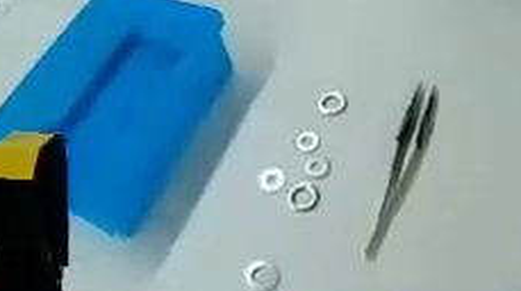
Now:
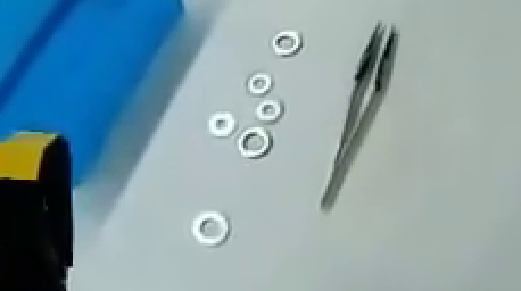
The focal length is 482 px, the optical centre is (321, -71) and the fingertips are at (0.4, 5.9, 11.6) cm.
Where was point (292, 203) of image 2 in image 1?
[338, 253]
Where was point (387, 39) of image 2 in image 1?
[428, 99]
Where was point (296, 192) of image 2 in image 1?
[343, 243]
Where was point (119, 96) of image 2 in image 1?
[170, 153]
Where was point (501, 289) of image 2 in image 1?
out of view
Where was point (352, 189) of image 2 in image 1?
[395, 240]
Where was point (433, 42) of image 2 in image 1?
[469, 98]
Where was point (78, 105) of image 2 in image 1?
[130, 160]
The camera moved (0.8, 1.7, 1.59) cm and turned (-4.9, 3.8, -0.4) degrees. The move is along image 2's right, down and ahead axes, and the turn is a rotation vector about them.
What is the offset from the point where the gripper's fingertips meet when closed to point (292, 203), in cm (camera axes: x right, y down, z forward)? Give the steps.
In image 1: (338, 253)
Lens distortion: too large to triangulate
Estimated depth ≈ 21.7 cm
Right of the camera ≈ -1.5 cm
Down from the camera ≈ 14.0 cm
Offset = (right, down, depth) - fingertips = (-1.5, 14.0, 21.7) - (0.4, 5.9, 11.6) = (-1.9, 8.1, 10.1) cm
Between the fingers? no
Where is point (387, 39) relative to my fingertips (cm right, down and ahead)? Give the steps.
In image 1: (428, 99)
Lens distortion: too large to triangulate
Estimated depth ≈ 29.0 cm
Right of the camera ≈ 4.1 cm
Down from the camera ≈ 6.8 cm
Offset = (right, down, depth) - fingertips = (4.1, 6.8, 29.0) - (0.4, 5.9, 11.6) = (3.7, 0.9, 17.4) cm
Between the fingers? no
